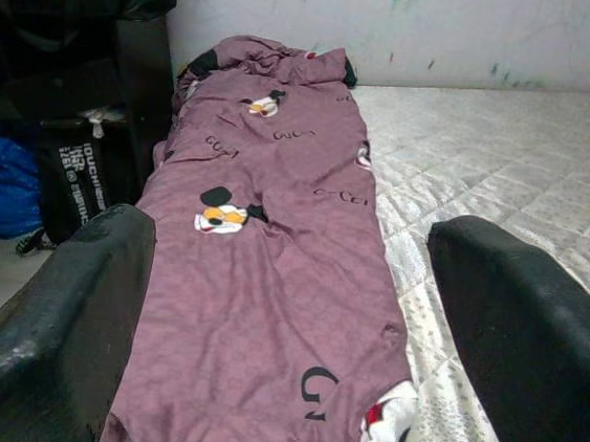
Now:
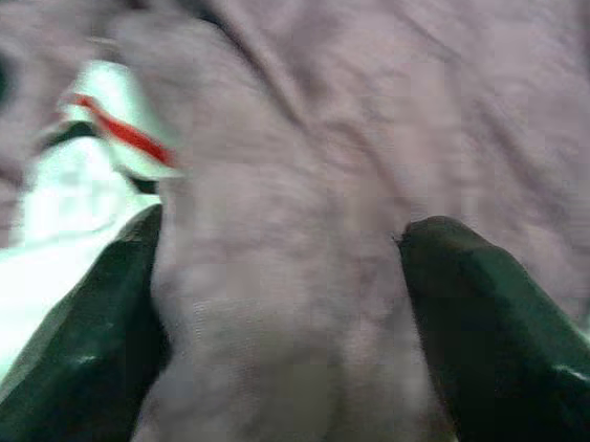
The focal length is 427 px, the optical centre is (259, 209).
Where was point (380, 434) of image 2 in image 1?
out of view
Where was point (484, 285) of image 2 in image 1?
on the gripper
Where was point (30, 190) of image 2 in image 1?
out of view
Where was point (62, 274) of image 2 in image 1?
out of view
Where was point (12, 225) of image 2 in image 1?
out of view
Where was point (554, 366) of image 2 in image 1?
on the gripper
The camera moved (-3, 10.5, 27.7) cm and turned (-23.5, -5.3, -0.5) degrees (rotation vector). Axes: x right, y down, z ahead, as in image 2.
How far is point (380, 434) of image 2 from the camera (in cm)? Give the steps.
Same point in image 1: out of view, so can't triangulate
Depth by eye ~ 8.0 cm
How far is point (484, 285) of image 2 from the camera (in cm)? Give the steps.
Same point in image 1: it moves with the camera, so can't triangulate
Depth by eye ~ 6.8 cm
